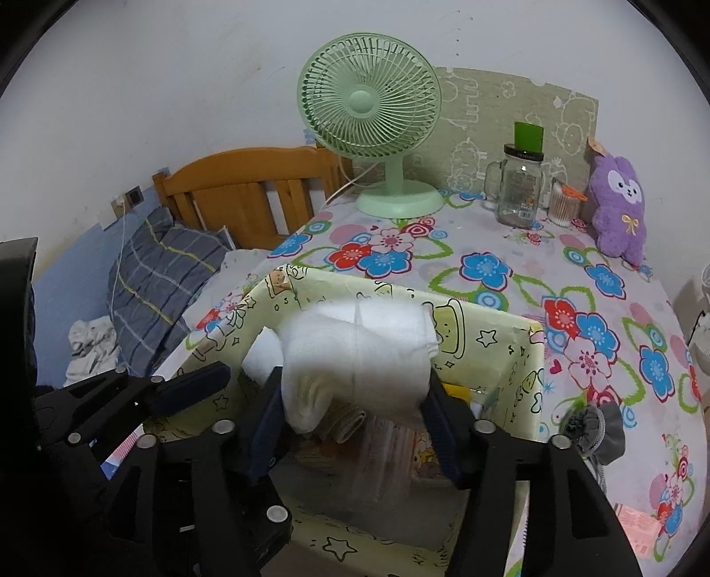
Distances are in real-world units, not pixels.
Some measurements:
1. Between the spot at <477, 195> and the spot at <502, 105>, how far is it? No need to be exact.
22 centimeters
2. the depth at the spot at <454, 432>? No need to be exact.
8 centimeters
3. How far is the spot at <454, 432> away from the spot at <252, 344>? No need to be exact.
15 centimeters
